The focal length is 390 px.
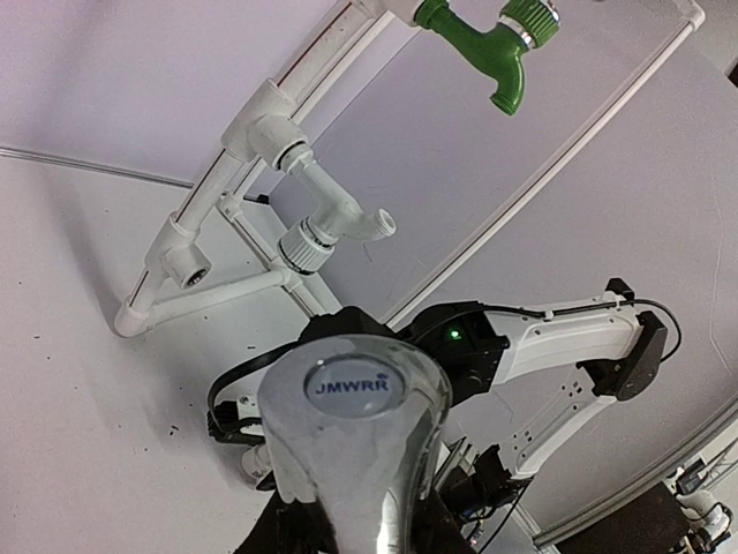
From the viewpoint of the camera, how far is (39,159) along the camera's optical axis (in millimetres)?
450

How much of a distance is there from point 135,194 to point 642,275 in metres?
0.908

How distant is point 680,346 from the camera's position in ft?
1.802

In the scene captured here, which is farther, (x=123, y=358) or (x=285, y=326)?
(x=285, y=326)

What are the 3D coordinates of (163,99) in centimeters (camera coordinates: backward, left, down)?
(-57.3, 33.5, -29.1)

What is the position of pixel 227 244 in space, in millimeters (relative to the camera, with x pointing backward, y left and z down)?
(-695, 241, -48)

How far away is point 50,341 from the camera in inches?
12.32

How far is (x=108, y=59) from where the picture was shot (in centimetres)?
44.8

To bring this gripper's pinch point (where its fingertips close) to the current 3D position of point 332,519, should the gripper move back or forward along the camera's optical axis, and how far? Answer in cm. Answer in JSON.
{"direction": "back", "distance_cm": 3.9}

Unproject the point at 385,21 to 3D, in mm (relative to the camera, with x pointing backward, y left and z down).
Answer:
(-582, -46, -427)

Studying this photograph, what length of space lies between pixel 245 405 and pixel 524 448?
0.399 m

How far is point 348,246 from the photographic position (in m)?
0.876

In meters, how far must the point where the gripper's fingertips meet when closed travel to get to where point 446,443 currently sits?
0.752

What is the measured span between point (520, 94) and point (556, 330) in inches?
8.38

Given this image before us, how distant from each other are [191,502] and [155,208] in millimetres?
472

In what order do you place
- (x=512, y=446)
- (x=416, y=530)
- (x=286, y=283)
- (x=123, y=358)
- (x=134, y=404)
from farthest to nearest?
(x=286, y=283) → (x=512, y=446) → (x=123, y=358) → (x=134, y=404) → (x=416, y=530)

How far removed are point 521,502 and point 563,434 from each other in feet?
1.191

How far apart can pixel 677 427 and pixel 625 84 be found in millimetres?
626

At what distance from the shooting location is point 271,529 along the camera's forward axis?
60mm

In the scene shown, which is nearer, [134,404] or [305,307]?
[134,404]

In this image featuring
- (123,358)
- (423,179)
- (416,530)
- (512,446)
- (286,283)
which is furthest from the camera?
(423,179)

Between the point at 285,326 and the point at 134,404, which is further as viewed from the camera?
the point at 285,326

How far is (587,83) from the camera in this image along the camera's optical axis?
2.060ft

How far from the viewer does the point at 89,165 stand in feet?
1.750

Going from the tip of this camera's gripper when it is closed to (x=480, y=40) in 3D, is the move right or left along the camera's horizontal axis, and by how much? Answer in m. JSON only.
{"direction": "right", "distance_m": 0.080}

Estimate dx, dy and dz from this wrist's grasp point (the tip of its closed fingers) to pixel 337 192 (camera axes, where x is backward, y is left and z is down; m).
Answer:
(-0.187, 0.016, -0.108)

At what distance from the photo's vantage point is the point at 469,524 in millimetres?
545
